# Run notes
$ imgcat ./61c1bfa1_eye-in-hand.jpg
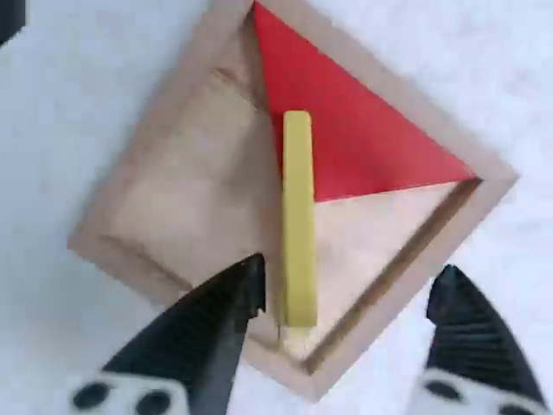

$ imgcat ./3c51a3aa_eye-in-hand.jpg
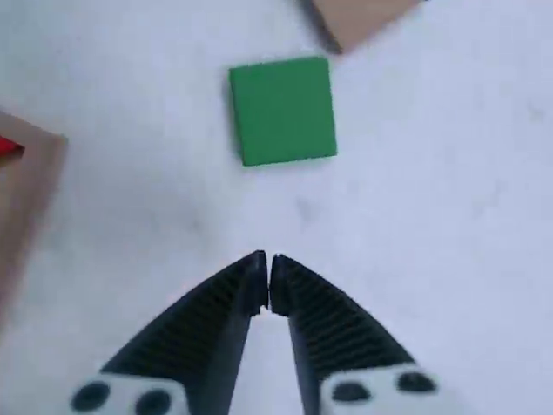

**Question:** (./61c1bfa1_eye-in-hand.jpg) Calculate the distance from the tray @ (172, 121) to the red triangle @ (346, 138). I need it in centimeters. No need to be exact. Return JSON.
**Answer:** {"answer_cm": 6}

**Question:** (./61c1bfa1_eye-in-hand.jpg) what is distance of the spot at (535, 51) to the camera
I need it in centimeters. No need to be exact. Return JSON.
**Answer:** {"answer_cm": 13}

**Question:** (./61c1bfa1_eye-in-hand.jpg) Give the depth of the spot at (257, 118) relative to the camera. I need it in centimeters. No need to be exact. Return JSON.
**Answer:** {"answer_cm": 14}

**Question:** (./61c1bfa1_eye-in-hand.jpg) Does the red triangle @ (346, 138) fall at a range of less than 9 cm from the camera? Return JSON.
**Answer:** {"answer": false}

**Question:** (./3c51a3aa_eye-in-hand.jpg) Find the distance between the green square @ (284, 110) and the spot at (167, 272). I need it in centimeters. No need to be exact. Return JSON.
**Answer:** {"answer_cm": 8}

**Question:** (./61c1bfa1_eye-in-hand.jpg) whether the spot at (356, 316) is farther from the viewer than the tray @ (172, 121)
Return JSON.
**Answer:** {"answer": true}

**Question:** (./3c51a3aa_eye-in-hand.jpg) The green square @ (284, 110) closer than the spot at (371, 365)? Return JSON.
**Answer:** {"answer": false}

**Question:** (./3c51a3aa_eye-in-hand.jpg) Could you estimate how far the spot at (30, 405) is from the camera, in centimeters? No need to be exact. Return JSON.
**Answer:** {"answer_cm": 17}

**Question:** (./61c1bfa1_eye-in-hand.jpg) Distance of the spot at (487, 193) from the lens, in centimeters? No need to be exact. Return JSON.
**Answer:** {"answer_cm": 15}

